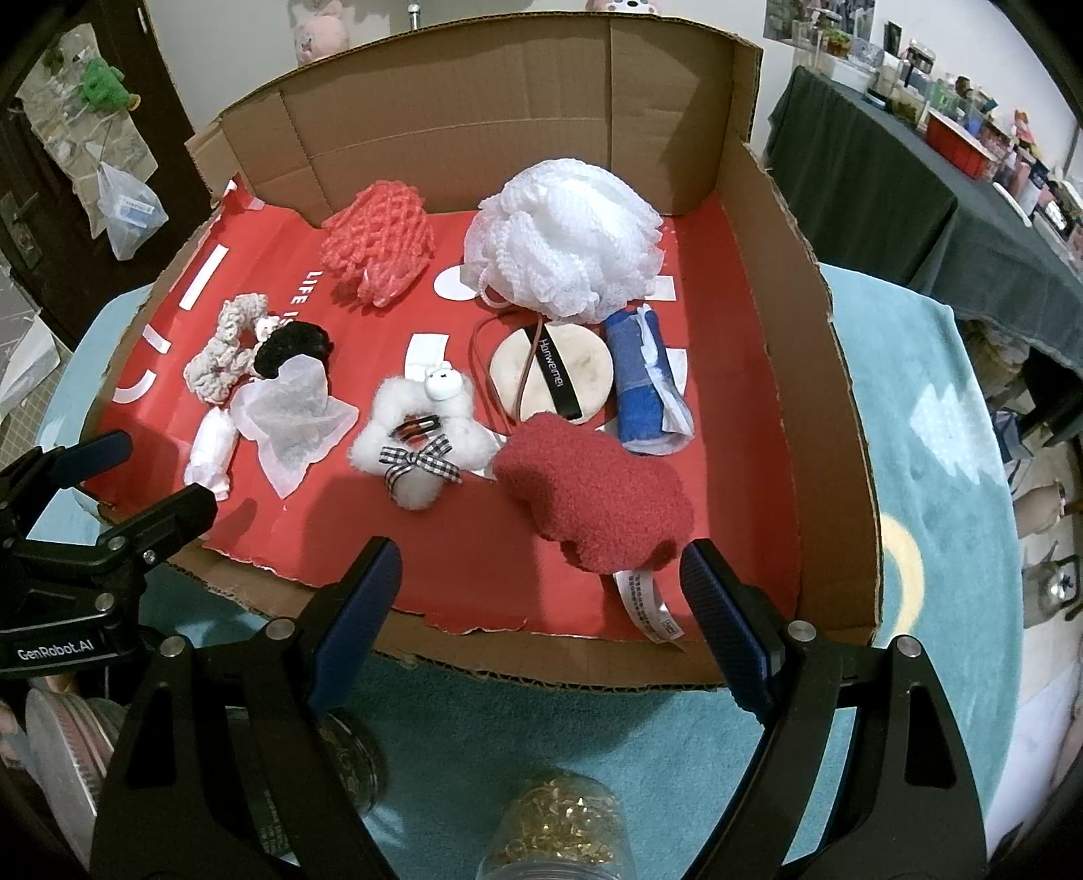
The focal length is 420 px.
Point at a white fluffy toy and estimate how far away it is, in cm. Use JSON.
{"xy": [415, 474], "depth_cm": 15.5}
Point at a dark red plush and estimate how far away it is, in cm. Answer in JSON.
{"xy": [622, 506], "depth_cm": 12.8}
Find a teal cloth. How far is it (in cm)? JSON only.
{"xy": [460, 740], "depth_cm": 12.1}
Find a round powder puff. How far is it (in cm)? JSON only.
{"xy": [588, 361], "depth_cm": 17.3}
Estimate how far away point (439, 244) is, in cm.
24.2
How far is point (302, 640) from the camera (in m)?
0.06
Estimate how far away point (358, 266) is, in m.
0.19
